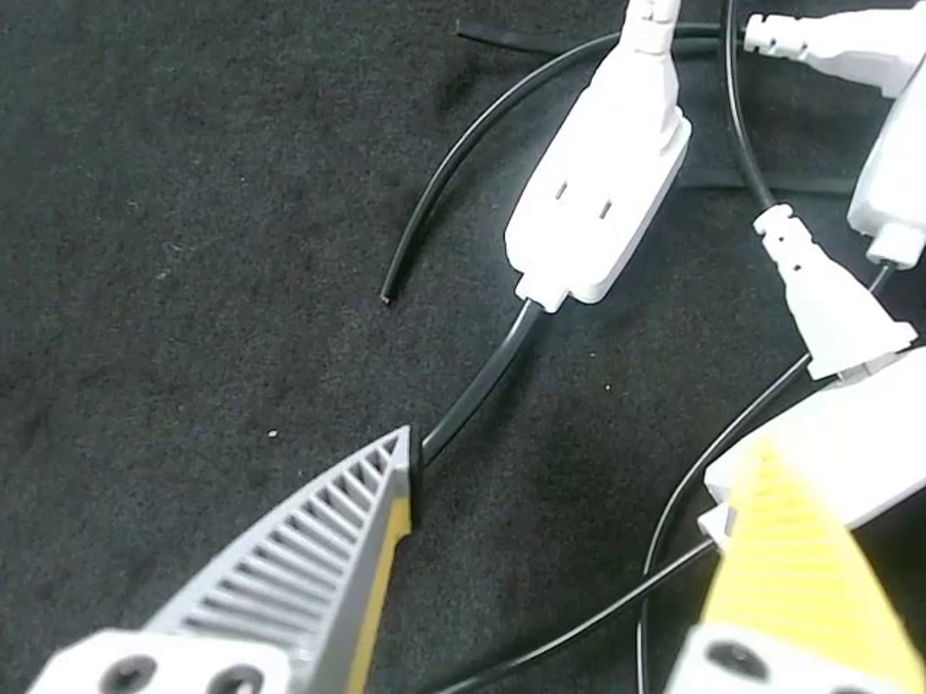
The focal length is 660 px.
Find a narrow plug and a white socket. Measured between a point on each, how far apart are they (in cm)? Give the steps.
Narrow plug: pixel (832, 304), depth ≈ 14.2 cm
White socket: pixel (602, 174), depth ≈ 16.0 cm
Offset across the image ≈ 5.5 cm
Depth offset = 16.0 - 14.2 = 1.8 cm
Total distance = √(offset across the image² + depth offset²) = √(5.5² + 1.8²) = 5.8 cm
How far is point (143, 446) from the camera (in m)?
0.187
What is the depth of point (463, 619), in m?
0.160
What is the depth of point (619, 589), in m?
0.155
